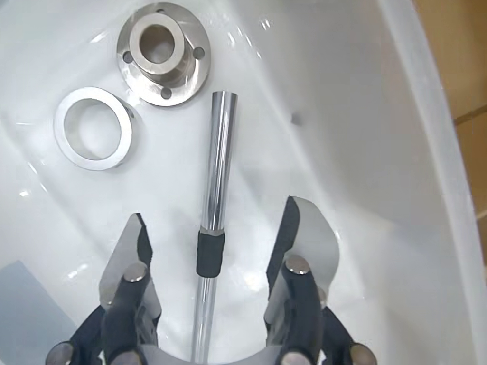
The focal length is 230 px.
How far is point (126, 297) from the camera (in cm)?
7.6
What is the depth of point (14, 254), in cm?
17.1
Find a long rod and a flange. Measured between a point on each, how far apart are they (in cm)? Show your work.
Long rod: at (223, 100), depth ≈ 14.2 cm
Flange: at (158, 53), depth ≈ 13.1 cm
Offset across the image ≈ 4.5 cm
Depth offset = 14.2 - 13.1 = 1.1 cm
Straight-line distance = sqrt(offset across the image^2 + depth offset^2) = sqrt(4.5^2 + 1.1^2) = 4.6 cm
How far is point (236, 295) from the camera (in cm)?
19.0
